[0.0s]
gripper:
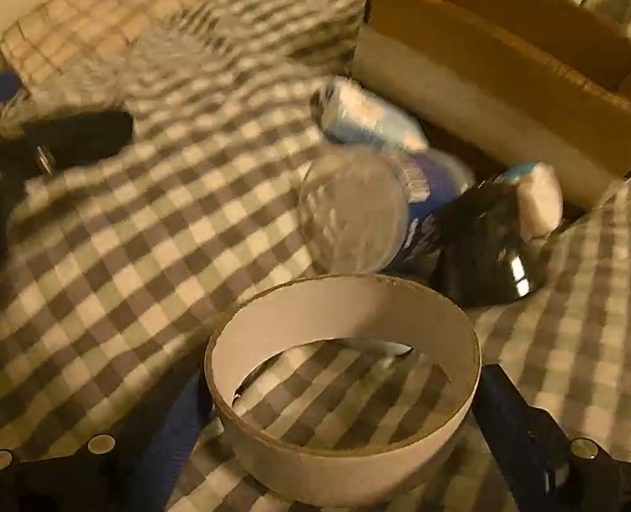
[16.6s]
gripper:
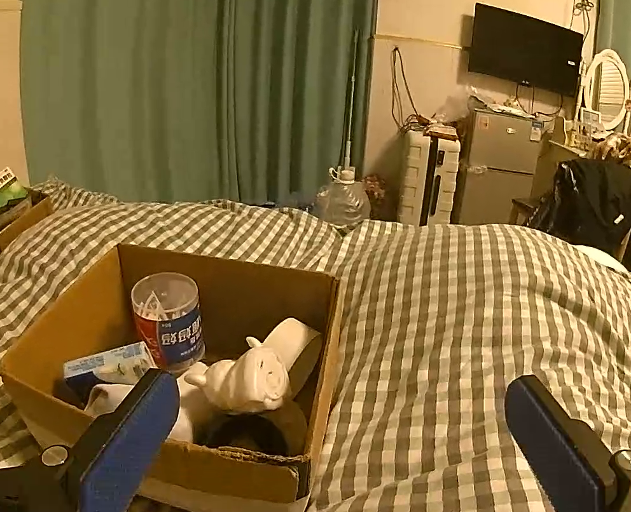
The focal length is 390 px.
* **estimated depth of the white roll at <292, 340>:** 29.8cm.
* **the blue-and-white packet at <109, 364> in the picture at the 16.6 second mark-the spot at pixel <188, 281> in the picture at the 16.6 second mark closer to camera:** The blue-and-white packet at <109, 364> in the picture at the 16.6 second mark.
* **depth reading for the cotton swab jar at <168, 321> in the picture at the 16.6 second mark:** 30.0cm.
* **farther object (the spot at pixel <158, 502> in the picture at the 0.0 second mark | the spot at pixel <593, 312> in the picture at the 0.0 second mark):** The spot at pixel <593, 312> in the picture at the 0.0 second mark.
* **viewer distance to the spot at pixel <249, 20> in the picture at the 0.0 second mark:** 28.9cm.
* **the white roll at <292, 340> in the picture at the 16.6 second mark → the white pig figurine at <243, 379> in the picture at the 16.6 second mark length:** 6.4cm.
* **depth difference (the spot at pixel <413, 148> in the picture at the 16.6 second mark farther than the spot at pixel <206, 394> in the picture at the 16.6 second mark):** 157.2cm.
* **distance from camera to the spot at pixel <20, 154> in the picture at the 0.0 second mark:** 7.2cm.
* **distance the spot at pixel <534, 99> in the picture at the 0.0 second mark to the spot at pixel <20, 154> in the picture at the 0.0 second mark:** 25.5cm.
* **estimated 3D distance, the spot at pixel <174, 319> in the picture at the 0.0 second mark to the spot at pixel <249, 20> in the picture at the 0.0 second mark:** 26.7cm.
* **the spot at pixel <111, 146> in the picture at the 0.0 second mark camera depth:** 10.5cm.
